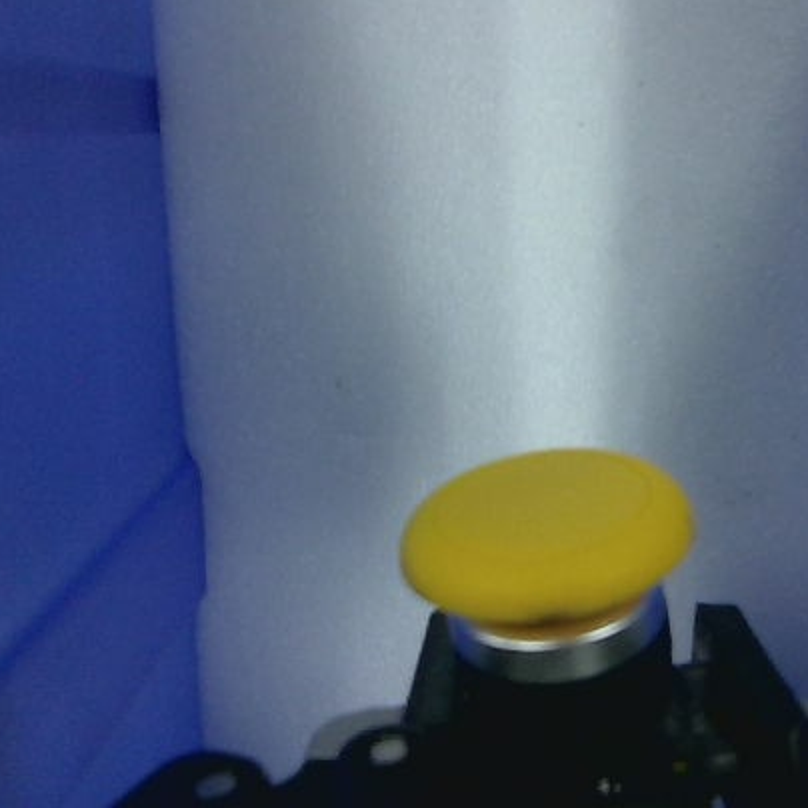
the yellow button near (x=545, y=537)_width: 0.04 metres.
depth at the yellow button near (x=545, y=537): 0.13 metres.
